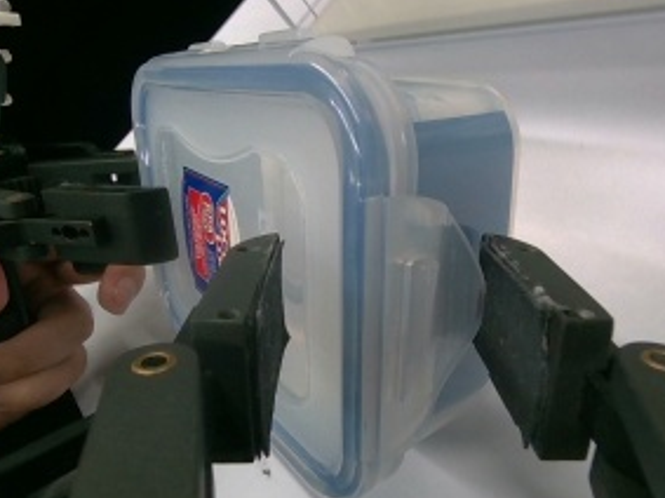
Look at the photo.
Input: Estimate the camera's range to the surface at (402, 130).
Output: 87 mm.
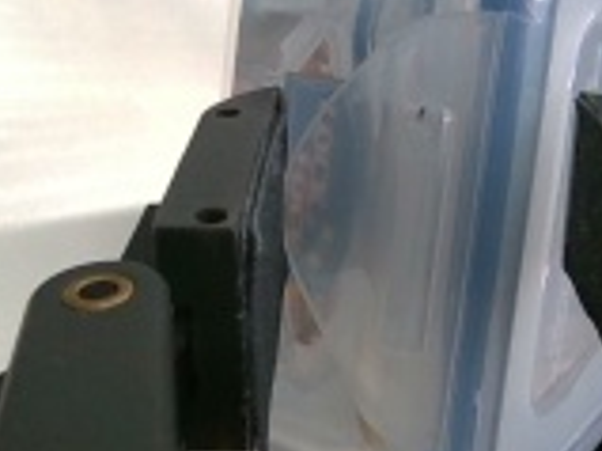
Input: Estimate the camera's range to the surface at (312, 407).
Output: 134 mm.
